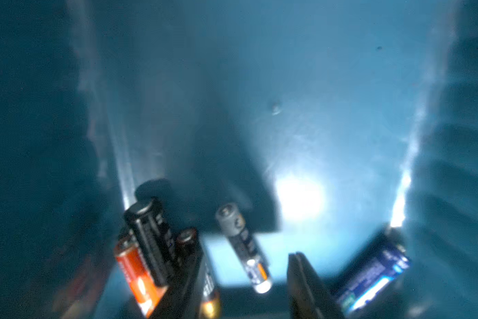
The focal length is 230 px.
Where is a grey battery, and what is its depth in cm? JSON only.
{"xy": [245, 244], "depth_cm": 10.2}
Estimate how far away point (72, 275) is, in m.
0.080
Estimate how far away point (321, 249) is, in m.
0.114
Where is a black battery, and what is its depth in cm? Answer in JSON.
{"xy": [149, 241], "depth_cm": 9.0}
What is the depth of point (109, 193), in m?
0.091
